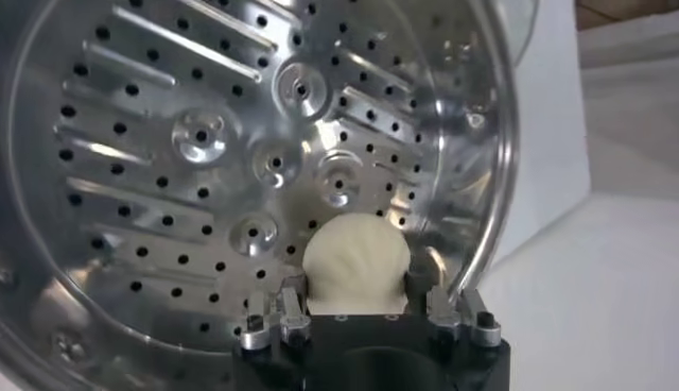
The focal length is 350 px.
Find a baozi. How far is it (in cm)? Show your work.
Position in the image: (353, 258)
Edge pixels: (302, 264), (408, 264)
Apparent size = 408 − 302 = 106 px
Physical size ≈ 7.2 cm
Depth = focal length × physical size / apparent size = 350 × 7.2 / 106 = 23.8 cm
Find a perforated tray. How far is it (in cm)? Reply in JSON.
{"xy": [203, 159], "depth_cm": 22.0}
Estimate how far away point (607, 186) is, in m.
0.669
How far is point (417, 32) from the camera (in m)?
0.259
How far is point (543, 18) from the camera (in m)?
0.517
